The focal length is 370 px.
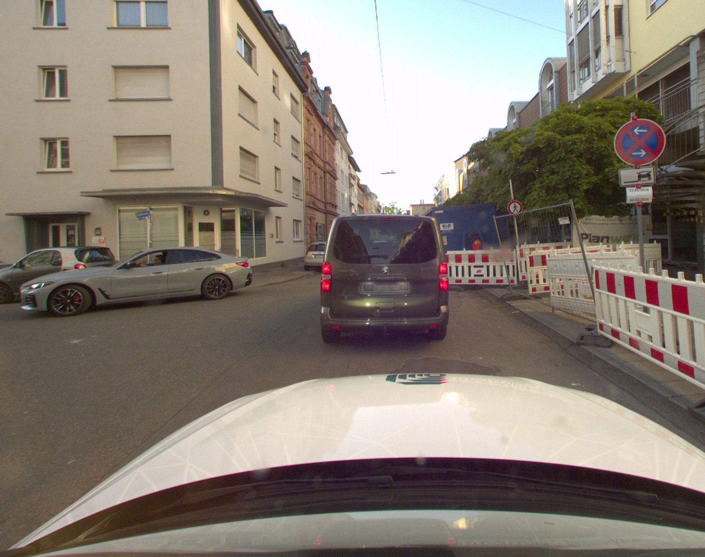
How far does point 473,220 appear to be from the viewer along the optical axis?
1175 cm

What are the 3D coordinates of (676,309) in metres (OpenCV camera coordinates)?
(2.99, 0.30, 3.02)

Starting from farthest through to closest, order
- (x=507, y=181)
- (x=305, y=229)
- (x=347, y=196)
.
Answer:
(x=347, y=196) > (x=305, y=229) > (x=507, y=181)

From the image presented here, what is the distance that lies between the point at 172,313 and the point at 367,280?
5556 mm

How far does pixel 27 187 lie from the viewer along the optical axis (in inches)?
626

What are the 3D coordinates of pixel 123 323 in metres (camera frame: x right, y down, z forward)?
(-4.37, 0.81, 8.21)

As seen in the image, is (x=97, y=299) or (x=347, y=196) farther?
(x=347, y=196)

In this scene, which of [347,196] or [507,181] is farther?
[347,196]

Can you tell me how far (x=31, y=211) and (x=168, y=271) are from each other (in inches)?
391

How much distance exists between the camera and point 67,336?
7511 millimetres

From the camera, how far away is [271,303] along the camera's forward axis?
9.31 m

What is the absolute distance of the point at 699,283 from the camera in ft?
8.85

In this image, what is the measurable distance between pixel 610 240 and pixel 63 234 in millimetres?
19930

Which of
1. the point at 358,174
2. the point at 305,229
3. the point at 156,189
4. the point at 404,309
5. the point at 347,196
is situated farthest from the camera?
the point at 358,174

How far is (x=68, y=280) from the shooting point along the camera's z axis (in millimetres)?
9219

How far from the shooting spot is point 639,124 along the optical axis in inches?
158

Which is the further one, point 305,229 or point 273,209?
point 305,229

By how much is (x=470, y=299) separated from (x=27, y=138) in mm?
17703

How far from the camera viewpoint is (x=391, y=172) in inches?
1262

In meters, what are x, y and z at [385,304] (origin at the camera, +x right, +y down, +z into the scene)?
(0.48, 0.34, 5.08)

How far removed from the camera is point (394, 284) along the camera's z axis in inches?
199

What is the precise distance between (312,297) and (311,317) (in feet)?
8.43

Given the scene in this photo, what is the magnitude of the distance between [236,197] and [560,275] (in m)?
13.5
